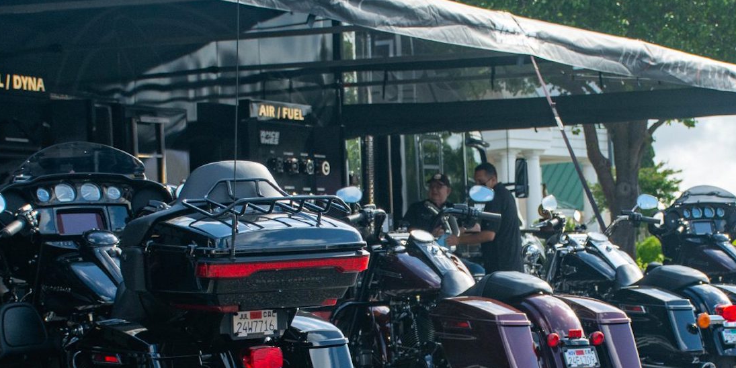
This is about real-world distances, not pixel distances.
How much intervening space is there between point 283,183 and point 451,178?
2.53m

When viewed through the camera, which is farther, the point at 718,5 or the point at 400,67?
the point at 718,5

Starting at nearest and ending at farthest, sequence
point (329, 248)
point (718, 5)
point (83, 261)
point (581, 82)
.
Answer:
point (329, 248)
point (83, 261)
point (581, 82)
point (718, 5)

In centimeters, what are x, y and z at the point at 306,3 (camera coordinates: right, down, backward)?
(-38, -114, -849)

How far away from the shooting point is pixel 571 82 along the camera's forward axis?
15.5m

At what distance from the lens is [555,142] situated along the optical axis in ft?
125

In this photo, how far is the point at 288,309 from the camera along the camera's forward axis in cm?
529

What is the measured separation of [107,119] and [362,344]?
441cm

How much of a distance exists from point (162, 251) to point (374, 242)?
2482mm

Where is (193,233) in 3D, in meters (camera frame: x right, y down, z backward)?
(-0.67, 0.19, -5.18)

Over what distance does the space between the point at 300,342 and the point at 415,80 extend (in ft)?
28.9

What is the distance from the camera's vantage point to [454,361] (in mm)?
7189

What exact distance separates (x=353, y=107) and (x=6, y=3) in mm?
4678

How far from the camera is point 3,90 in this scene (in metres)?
10.3

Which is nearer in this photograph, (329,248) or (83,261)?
(329,248)

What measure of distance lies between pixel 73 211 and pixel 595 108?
7.83 metres

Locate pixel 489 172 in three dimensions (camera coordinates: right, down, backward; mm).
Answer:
(935, -85, -10255)

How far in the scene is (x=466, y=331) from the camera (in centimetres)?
712

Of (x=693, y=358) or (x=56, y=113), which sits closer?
(x=693, y=358)

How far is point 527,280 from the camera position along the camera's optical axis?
7.48 metres

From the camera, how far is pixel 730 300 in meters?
9.04

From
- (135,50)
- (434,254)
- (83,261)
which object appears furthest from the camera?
(135,50)

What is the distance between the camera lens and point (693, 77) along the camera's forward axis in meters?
12.3
